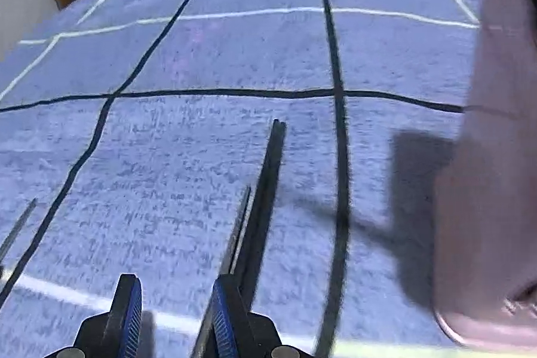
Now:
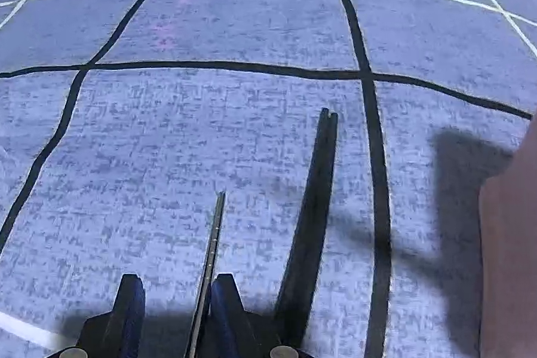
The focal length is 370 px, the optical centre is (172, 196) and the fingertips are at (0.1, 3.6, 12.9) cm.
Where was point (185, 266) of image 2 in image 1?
[187, 238]
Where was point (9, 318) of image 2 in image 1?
[48, 284]
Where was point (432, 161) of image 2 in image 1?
[390, 156]
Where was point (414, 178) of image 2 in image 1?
[372, 169]
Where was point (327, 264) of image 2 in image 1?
[296, 233]
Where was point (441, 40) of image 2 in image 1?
[414, 58]
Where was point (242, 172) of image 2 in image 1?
[233, 171]
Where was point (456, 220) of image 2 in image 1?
[410, 199]
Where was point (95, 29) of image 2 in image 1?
[121, 64]
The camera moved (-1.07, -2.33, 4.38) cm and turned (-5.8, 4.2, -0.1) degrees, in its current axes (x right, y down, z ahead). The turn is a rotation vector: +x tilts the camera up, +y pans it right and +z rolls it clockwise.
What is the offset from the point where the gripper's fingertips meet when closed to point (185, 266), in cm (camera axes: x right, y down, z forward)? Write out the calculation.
Match in image 1: (187, 238)
Lens distortion: small
With the camera's turn undone = (187, 238) rotated by (5.8, -4.2, 0.1) degrees = (160, 200)
Shift in y = 200 - 266 = -66 px
Pixels from centre = 200 - 196 = 4 px
Depth = (focal length · move down - pixels from centre · move ahead) / shift = (370 · (-2.33) - 4 · 4.38) / (-66) = (-862.1 - 17.52) / (-66) = -879.62 / (-66) = 13.3 cm
Right of the camera = (x - centre x) · depth / focal length = (185 - 172) · 13.3 / 370 = 0.5 cm
Down from the camera = (y - centre y) · depth / focal length = (266 - 196) · 13.3 / 370 = 2.5 cm
Offset = (right, down, depth) - fingertips = (0.5, 2.5, 13.3) - (0.1, 3.6, 12.9) = (0.4, -1.1, 0.4) cm
Would the fingertips close on that exact spot? maybe
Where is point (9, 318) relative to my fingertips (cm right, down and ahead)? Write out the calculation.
Match in image 1: (48, 284)
Lens distortion: too large to triangulate
Depth by eye ≈ 13.6 cm
Right of the camera ≈ -6.7 cm
Down from the camera ≈ 5.1 cm
Offset = (right, down, depth) - fingertips = (-6.7, 5.1, 13.6) - (0.1, 3.6, 12.9) = (-6.8, 1.5, 0.7) cm
Would the fingertips close on that exact spot? no
